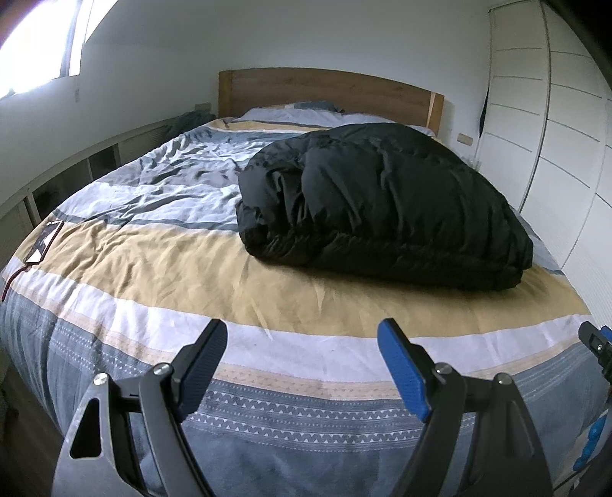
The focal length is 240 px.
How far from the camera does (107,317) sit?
234 mm

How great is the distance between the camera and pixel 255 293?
290mm

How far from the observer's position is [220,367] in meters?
0.20

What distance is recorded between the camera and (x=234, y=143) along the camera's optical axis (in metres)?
1.03

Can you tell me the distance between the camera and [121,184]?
0.59 meters

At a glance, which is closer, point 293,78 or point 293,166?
point 293,166

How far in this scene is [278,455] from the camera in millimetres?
141

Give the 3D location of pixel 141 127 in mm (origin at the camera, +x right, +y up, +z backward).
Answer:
(-1255, 1011, -1299)

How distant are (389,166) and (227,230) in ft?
0.94

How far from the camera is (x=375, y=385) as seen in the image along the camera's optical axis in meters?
0.20

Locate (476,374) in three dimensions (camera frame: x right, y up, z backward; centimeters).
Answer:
(20.5, -13.8, -19.7)

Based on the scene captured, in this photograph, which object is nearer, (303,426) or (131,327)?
(303,426)

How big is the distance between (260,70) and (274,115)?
0.54m

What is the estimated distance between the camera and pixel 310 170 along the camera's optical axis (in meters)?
0.30

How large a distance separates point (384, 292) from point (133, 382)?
0.979 ft

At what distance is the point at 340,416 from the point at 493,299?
12.58 inches

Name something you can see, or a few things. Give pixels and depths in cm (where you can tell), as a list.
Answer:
- wooden headboard (329,92): 153.9 cm
- black puffy coat (382,203): 26.8 cm
- phone (44,243)
- low shelf (76,164)
- bed (153,268): 31.7 cm
